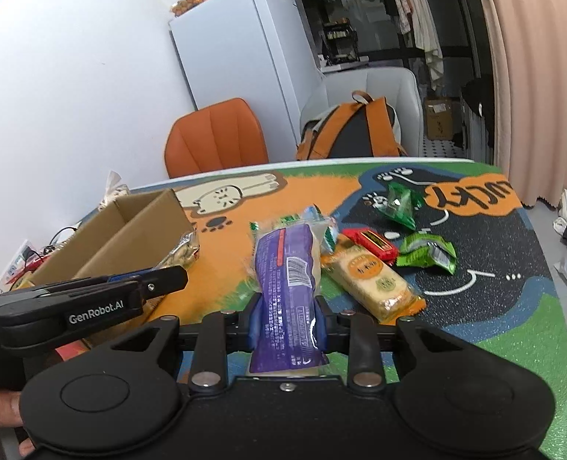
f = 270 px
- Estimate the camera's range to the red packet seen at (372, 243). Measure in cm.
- approximately 26.6 centimetres
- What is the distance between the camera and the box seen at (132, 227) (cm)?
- approximately 26.5 centimetres
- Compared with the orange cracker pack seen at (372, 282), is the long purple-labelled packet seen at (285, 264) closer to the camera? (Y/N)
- Y
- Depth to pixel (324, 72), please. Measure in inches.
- approximately 62.3 inches
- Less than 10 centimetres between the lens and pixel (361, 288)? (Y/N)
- N
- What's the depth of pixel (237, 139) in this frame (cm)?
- approximately 115.4 centimetres
